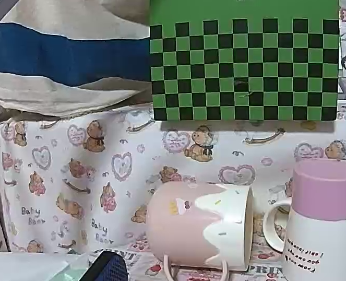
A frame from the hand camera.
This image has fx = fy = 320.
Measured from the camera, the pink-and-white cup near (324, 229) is 22.8 cm away.
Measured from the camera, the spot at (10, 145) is 41.2 cm away.
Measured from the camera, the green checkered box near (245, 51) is 26.8 cm away.
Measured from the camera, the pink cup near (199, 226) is 26.5 cm away.
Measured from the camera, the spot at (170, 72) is 29.6 cm away.
